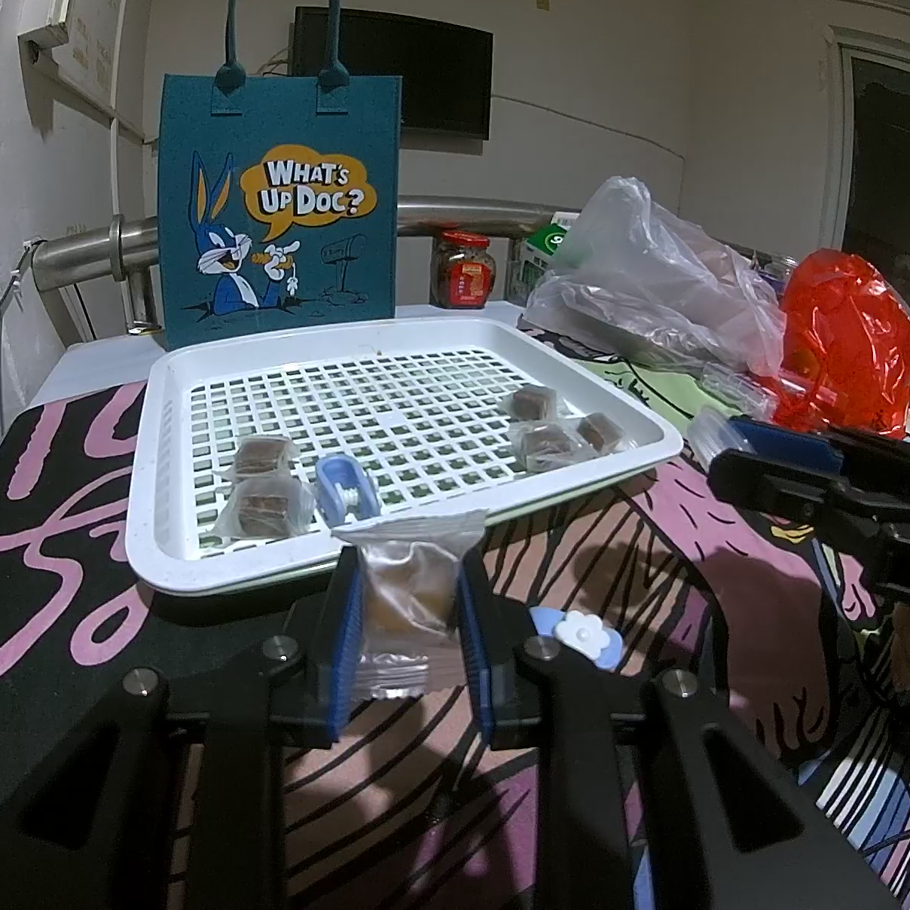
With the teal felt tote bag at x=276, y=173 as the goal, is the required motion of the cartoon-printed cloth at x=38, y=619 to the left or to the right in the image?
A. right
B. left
A. right
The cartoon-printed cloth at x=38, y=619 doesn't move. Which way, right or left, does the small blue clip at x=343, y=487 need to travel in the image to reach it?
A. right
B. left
B. left
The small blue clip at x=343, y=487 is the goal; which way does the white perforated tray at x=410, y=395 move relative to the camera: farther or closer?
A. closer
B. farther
A. closer
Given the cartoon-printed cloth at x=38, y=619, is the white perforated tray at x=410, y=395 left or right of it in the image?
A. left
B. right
B. right
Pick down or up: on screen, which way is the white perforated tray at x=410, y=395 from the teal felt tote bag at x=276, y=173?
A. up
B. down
B. down
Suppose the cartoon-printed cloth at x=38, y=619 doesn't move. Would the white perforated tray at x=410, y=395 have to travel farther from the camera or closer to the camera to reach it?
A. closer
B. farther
A. closer
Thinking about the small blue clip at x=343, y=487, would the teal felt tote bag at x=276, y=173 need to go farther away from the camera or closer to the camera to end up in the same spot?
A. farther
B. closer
B. closer
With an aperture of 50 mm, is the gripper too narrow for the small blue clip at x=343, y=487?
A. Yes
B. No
B. No
